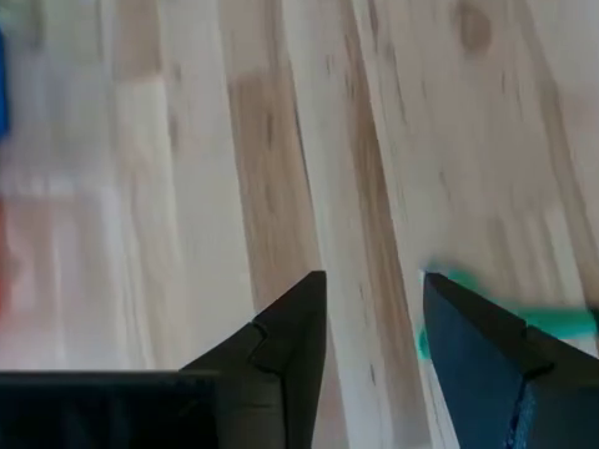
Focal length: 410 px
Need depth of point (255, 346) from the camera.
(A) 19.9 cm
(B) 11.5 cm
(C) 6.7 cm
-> (C)
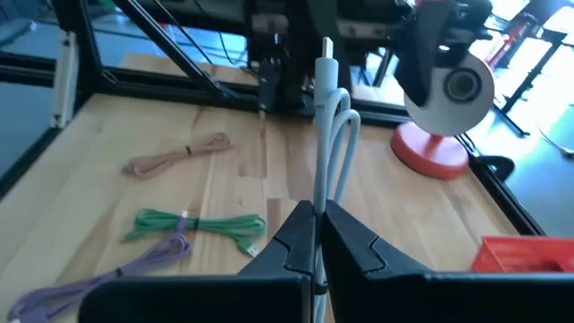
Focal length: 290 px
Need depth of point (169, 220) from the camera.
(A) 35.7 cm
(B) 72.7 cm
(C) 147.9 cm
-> (A)
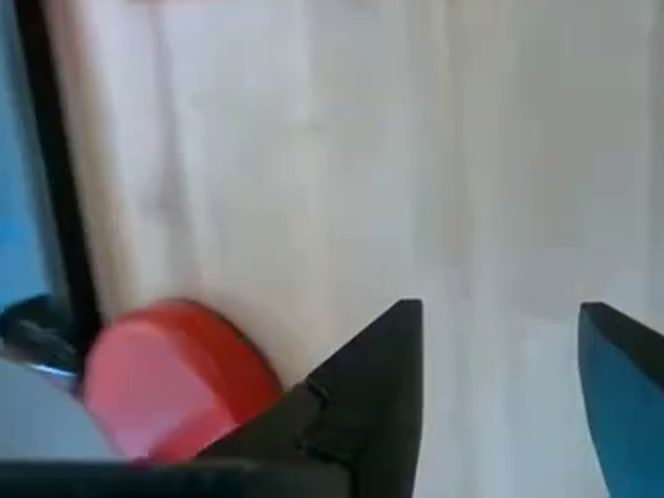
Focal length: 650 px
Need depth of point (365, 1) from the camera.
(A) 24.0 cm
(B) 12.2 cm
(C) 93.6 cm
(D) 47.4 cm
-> (A)
